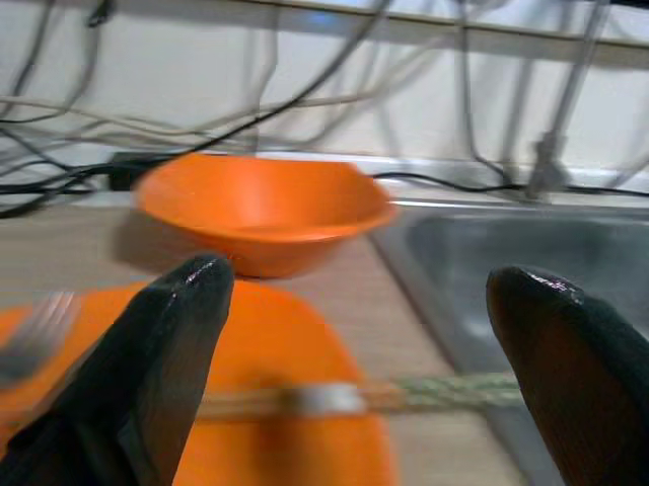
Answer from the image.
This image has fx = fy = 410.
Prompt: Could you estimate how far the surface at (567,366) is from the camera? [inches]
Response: I'd estimate 2.8 in.

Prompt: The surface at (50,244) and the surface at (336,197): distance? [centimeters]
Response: It's about 23.4 cm.

